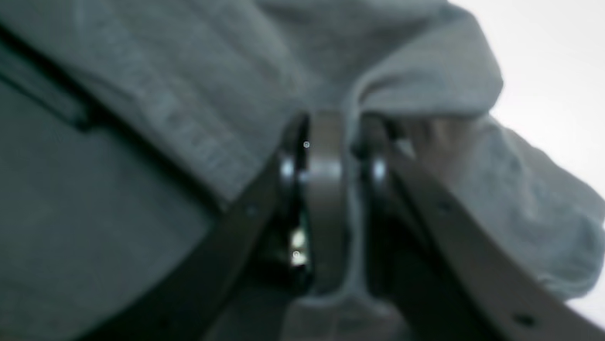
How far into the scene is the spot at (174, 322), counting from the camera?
5.8 cm.
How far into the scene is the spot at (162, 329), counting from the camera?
5.6 cm.
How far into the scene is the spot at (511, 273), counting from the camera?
6.1 cm.
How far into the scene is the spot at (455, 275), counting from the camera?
6.2 cm.
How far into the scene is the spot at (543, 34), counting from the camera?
22.7 cm.
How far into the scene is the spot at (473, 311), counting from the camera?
5.8 cm.
